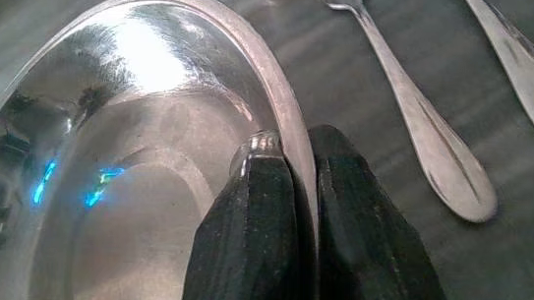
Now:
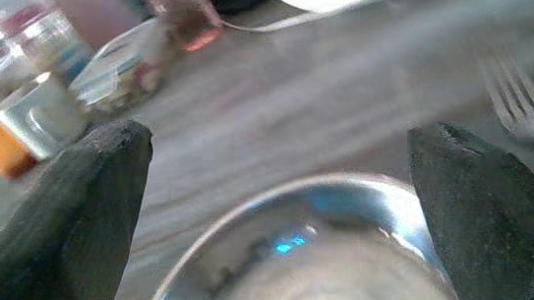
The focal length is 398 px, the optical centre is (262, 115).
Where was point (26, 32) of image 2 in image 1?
out of view
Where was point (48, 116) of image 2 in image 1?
out of view
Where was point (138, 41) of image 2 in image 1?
out of view
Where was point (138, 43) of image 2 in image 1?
out of view
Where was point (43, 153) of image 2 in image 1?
out of view
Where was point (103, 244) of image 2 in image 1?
on the gripper
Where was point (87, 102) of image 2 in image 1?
out of view
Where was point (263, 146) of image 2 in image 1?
hidden
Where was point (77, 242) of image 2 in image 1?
on the gripper
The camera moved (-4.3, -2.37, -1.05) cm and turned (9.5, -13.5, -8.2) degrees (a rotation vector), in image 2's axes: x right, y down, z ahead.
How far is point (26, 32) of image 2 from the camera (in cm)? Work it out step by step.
Match in image 1: out of view, so can't triangulate
Depth ≈ 55.0 cm
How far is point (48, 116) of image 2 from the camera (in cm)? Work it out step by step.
Match in image 1: out of view, so can't triangulate
Depth ≈ 48.4 cm
